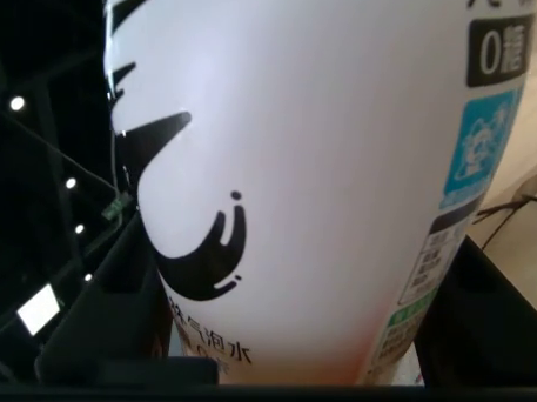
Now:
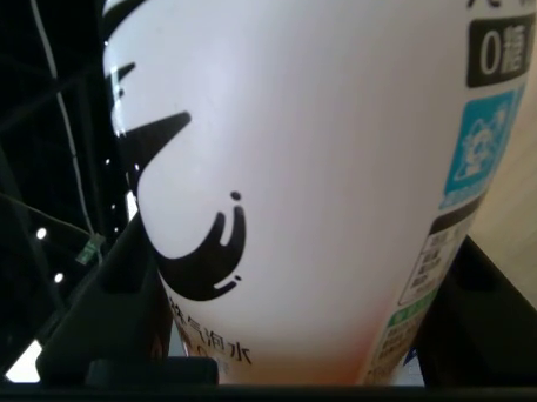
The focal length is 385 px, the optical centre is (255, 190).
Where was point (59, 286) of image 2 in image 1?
[78, 236]
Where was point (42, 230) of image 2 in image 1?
[72, 181]
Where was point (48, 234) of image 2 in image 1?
[77, 185]
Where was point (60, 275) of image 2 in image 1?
[81, 227]
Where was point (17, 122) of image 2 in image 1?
[66, 71]
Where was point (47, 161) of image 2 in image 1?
[88, 114]
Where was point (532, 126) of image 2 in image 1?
out of view
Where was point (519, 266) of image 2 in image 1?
out of view
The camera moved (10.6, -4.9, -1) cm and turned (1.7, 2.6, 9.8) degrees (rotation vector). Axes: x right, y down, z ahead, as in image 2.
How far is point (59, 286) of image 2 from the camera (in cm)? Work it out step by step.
Match in image 1: (78, 236)
Lens distortion: small
Corrected for the turn = (78, 236) rotated by (-1.7, -2.6, -9.8) degrees = (67, 281)
Shift in x = 67 - 59 = 8 px, too small to triangulate
Depth ~ 407.6 cm
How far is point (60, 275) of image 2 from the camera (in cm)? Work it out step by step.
Match in image 1: (81, 227)
Lens distortion: small
Corrected for the turn = (81, 227) rotated by (-1.7, -2.6, -9.8) degrees = (69, 271)
Shift in x = 69 - 60 = 9 px, too small to triangulate
Depth ~ 404.5 cm
